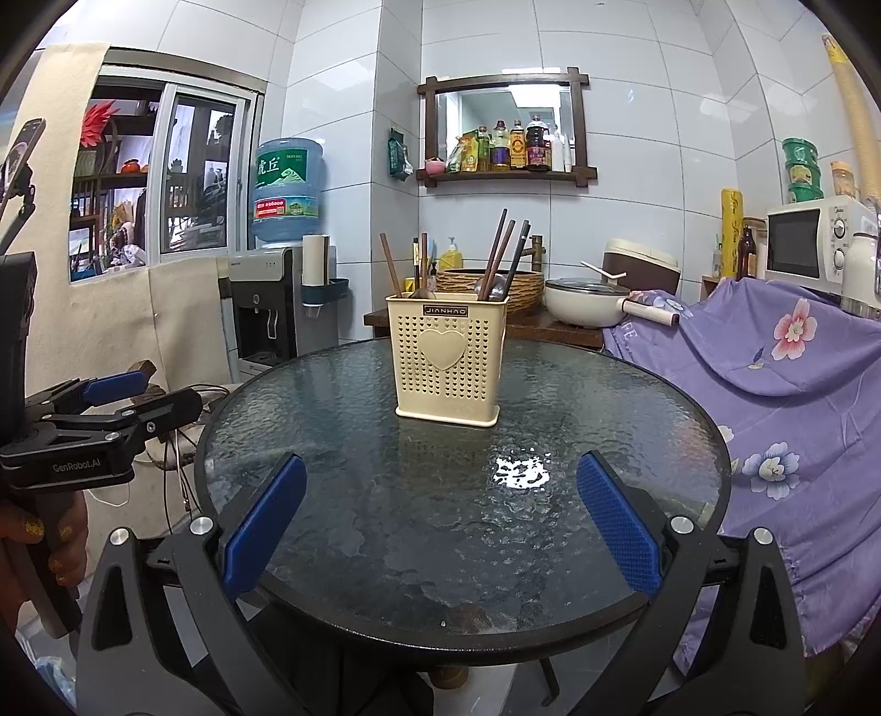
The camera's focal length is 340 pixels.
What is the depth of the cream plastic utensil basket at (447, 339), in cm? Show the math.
Real span ~ 13.3 cm
Edges: (392, 352), (500, 361)
Span in the image = sqrt((500 - 392)**2 + (361 - 352)**2) = 108 px
Distance from the camera = focal length * real span / span in the image = 340 * 13.3 / 108 = 41.9 cm
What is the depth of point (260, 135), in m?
1.07
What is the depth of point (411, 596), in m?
0.19
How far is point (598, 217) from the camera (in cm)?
120.8
